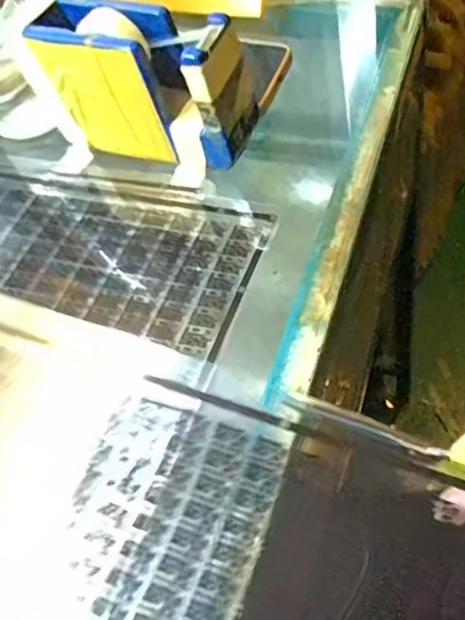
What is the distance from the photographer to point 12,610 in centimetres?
25.6

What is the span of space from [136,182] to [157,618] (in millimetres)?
271

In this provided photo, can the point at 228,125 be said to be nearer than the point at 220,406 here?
No

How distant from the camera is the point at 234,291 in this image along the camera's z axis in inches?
12.84

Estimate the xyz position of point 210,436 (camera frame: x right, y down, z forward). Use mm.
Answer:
(-7, 62, 266)

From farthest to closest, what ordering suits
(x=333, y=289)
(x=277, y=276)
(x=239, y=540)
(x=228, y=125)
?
(x=277, y=276) → (x=228, y=125) → (x=333, y=289) → (x=239, y=540)

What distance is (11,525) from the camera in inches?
10.88

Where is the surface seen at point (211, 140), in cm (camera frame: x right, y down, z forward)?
(-0.7, -10.3, 36.6)

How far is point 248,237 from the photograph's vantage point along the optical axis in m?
0.345

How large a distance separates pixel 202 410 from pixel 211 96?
18.4 cm

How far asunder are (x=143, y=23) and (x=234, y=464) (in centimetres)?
26.6

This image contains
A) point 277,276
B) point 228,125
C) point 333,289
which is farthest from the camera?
point 277,276

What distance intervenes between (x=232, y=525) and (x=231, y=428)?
0.146ft

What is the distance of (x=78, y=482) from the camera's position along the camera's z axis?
27.7 cm

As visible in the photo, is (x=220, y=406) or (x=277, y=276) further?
(x=277, y=276)

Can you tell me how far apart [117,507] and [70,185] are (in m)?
0.236

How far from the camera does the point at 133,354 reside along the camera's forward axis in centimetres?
28.9

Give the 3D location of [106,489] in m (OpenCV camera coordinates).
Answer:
(-0.055, 0.087, 0.272)

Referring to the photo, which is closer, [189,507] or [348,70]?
[189,507]

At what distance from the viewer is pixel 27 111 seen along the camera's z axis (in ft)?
1.411

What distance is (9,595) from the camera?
0.260m

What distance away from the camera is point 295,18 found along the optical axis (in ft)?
1.722

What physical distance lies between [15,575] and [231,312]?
6.36 inches
